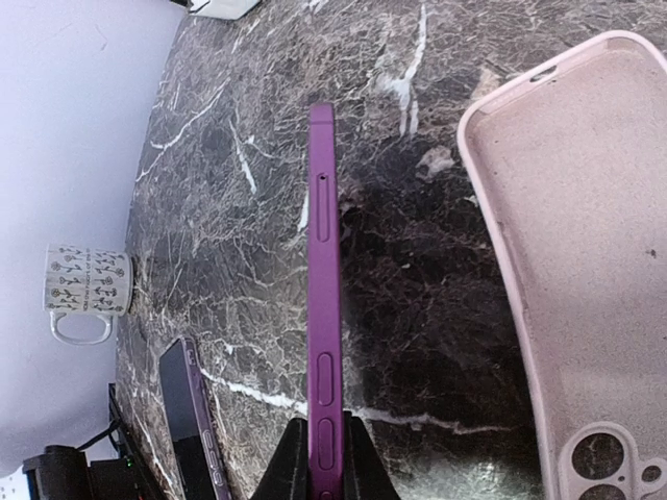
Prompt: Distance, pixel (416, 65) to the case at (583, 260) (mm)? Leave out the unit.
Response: 106

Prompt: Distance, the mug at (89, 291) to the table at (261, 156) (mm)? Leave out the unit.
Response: 308

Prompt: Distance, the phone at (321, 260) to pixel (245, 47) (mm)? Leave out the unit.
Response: 261

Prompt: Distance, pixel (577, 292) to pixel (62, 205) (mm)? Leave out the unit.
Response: 609

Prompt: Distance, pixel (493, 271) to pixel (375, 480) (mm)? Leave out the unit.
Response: 76

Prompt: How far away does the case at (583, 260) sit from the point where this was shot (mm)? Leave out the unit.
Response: 84

